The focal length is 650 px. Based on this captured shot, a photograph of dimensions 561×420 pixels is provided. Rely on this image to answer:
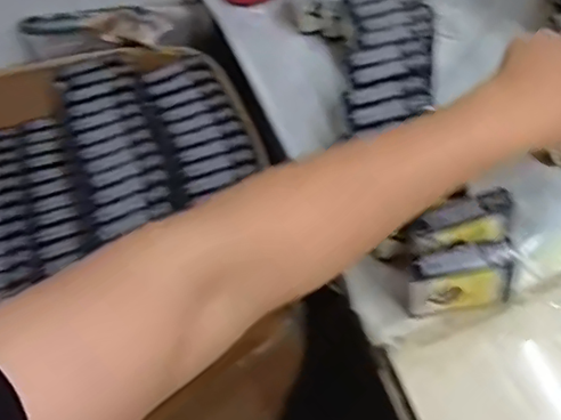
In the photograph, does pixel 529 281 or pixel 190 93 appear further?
pixel 190 93

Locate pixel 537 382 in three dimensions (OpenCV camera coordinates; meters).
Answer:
(0.168, 0.112, 0.420)

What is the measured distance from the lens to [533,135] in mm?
383

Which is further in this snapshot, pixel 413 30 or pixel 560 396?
pixel 413 30

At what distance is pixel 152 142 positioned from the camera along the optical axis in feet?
2.107

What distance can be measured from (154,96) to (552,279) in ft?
1.393

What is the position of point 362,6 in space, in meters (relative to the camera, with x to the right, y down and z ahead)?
(0.074, -0.186, 0.577)

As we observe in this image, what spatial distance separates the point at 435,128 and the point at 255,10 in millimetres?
387

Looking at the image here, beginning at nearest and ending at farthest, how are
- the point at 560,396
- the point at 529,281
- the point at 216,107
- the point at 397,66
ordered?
the point at 560,396, the point at 529,281, the point at 397,66, the point at 216,107

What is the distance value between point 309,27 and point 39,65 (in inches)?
11.44

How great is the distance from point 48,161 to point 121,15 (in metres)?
0.170

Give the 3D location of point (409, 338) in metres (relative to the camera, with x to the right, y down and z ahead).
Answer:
(0.090, 0.087, 0.453)

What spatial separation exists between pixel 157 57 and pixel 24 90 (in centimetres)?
14.5

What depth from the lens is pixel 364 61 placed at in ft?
1.743

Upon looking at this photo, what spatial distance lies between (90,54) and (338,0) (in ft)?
0.920

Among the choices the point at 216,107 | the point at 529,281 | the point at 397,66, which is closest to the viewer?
the point at 529,281

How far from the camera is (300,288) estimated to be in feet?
1.217

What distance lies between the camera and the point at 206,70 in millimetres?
691

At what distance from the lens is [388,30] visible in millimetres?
550

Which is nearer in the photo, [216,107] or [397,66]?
[397,66]

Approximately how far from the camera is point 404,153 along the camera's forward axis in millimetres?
365

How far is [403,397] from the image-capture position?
440mm

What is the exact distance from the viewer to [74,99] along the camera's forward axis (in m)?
0.686
